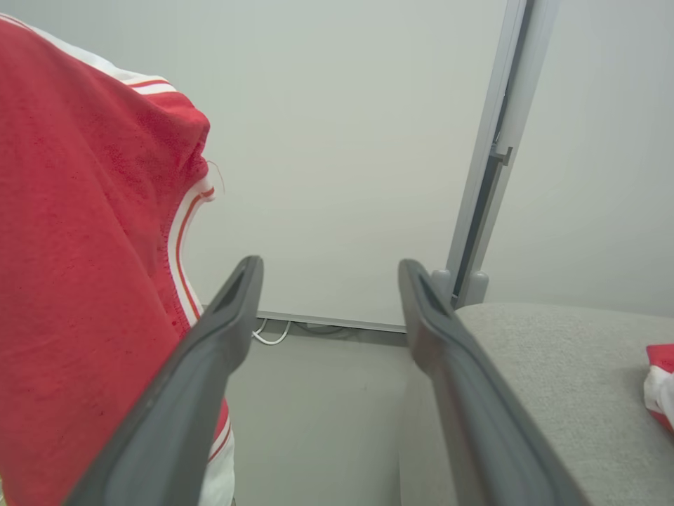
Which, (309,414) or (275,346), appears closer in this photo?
(309,414)

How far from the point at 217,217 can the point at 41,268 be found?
60.2cm

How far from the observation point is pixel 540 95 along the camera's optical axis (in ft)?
1.879

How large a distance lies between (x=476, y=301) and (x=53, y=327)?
2.453 ft

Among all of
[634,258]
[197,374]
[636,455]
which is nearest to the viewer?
[197,374]

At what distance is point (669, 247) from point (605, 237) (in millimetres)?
136

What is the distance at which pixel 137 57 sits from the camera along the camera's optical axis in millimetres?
593

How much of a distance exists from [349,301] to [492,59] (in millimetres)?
537

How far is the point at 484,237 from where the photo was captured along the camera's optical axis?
2.275 ft

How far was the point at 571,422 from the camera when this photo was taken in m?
0.268

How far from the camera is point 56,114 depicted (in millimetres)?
143

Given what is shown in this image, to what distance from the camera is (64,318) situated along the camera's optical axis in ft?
0.475

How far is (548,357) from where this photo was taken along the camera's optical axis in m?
0.338

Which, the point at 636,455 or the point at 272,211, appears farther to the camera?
the point at 272,211

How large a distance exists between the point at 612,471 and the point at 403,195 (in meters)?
0.517

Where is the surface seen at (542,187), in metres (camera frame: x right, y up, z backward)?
(0.384, 0.123, -0.639)

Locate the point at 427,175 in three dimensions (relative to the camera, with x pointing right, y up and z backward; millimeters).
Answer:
(170, 147, -649)

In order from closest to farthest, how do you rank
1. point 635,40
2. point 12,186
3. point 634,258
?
point 12,186
point 635,40
point 634,258

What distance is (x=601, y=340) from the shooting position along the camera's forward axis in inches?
14.19

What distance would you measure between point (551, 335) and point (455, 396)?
0.373m

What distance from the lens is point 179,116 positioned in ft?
0.648

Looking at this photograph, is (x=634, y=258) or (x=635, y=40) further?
(x=634, y=258)

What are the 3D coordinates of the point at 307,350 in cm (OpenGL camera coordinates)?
(-7.1, -23.3, -82.7)
